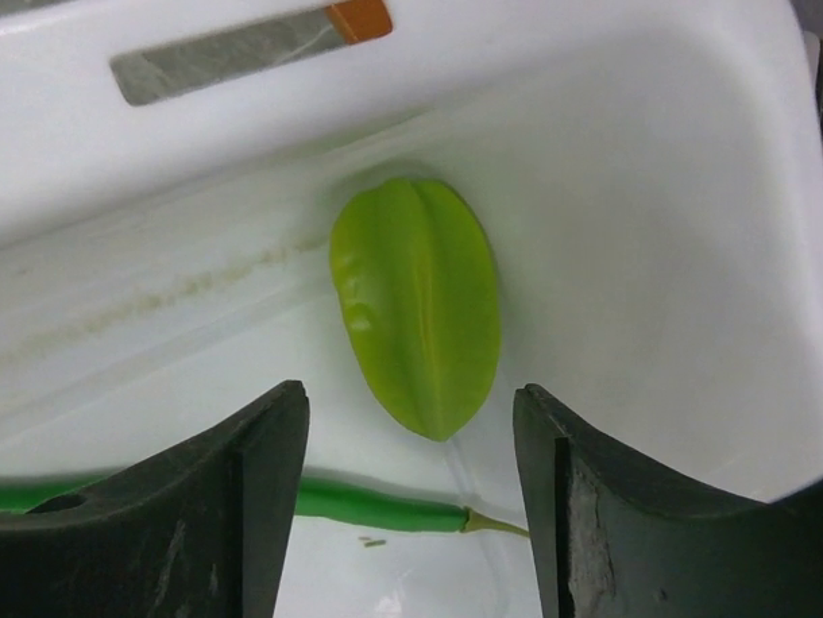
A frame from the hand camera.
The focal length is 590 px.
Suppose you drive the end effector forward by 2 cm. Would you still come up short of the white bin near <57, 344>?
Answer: yes
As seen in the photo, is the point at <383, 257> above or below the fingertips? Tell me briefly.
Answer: In the photo, the point at <383, 257> is above the fingertips.
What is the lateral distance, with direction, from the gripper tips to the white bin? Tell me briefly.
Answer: Should be 11.8 cm to the left.
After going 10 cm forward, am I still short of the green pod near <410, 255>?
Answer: no
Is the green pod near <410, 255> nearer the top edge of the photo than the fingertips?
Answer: Yes.
